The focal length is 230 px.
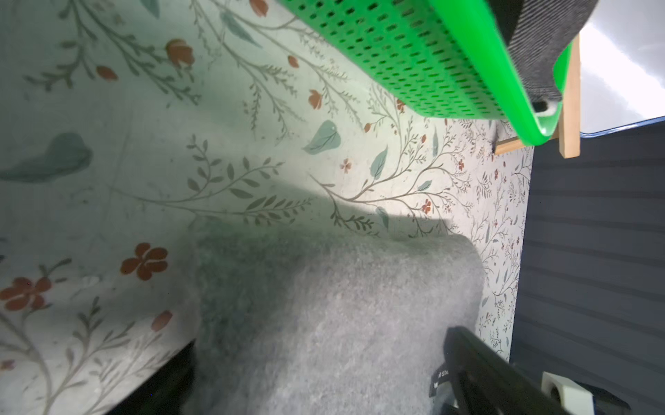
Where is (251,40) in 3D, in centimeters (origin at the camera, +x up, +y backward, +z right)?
(8.6, -12.9, -4.5)

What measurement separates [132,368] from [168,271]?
4.3cm

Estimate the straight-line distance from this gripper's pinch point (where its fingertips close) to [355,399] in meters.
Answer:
0.086

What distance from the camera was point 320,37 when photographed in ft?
0.510

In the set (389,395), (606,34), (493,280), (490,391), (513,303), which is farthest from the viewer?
(513,303)

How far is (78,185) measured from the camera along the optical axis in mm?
93

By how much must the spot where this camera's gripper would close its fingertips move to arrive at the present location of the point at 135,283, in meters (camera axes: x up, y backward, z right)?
(0.017, -0.011, -0.090)

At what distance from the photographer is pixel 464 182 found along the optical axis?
307 millimetres

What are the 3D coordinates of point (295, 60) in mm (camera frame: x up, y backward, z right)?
(86, -146, -23)

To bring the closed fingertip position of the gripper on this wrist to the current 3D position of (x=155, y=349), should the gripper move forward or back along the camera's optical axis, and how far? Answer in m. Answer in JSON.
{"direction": "forward", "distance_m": 0.018}

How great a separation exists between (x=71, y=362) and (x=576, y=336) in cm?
73.7

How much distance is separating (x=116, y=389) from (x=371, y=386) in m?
0.139

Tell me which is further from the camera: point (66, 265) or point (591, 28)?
point (591, 28)

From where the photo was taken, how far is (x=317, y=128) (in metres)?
0.160

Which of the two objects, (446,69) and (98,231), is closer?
(98,231)

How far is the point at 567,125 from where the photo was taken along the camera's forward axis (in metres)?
0.286

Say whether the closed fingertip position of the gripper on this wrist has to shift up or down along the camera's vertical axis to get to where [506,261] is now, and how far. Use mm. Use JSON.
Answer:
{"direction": "down", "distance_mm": 48}

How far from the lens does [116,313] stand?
0.339 feet

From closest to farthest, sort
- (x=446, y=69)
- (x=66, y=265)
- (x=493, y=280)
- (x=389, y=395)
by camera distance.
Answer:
(x=66, y=265), (x=446, y=69), (x=389, y=395), (x=493, y=280)

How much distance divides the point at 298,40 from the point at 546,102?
175 mm

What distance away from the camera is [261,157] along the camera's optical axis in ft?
0.452

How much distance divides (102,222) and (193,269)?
0.042 meters

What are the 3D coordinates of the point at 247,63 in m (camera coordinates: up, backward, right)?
(0.074, -0.129, -0.047)

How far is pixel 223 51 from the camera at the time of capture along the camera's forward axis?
0.121 metres

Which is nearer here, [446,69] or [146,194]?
[146,194]

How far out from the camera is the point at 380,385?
16.2cm
